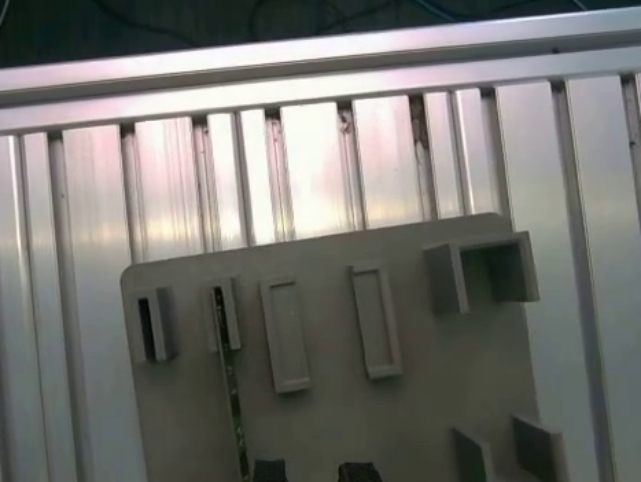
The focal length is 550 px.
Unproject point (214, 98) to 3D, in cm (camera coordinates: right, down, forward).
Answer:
(-5.8, -7.8, 29.7)

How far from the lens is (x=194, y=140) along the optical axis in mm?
299

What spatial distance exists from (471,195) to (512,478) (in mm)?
146

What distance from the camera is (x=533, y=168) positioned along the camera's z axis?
1.016 ft

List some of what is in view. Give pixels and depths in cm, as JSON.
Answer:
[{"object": "ram stick", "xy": [232, 403], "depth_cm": 27.0}]

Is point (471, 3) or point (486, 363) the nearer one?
point (486, 363)

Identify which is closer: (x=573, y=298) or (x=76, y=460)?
(x=76, y=460)

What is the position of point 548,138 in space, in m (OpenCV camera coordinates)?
(0.124, -0.056, 0.312)

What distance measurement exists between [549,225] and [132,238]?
22.7 cm

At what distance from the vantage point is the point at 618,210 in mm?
311

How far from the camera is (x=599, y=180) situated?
0.312 m

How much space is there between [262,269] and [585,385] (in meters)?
0.184

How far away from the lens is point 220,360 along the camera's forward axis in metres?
0.275

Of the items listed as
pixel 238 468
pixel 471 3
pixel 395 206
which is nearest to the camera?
pixel 238 468

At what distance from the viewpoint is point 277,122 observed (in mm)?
306

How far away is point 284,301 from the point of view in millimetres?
274

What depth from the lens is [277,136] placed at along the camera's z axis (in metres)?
0.304

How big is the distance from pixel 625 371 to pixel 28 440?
32.2 cm
